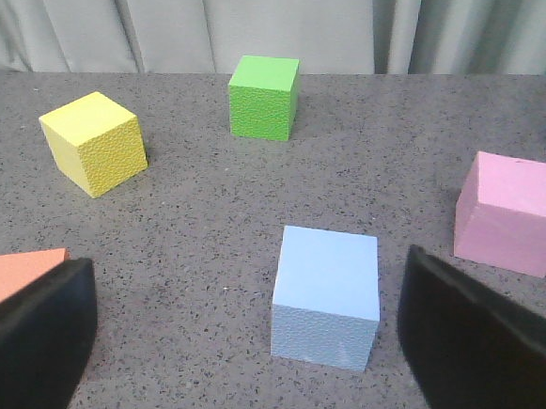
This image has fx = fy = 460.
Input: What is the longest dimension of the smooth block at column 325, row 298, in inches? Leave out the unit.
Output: 3.3
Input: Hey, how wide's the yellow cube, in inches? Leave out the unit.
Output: 3.4
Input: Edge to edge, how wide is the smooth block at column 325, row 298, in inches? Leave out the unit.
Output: 2.3
